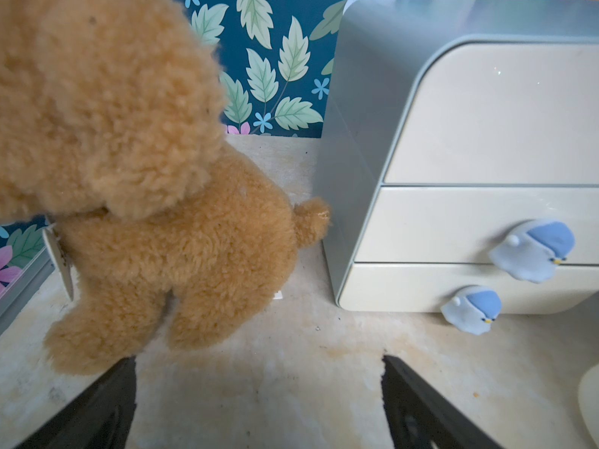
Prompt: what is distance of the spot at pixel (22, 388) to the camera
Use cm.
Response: The depth is 13.7 cm.

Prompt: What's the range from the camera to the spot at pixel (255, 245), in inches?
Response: Estimated at 5.8 in.

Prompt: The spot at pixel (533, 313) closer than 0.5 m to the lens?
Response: Yes

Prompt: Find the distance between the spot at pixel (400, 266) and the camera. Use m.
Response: Estimated at 0.163 m.

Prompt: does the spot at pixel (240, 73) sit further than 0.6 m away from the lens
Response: No

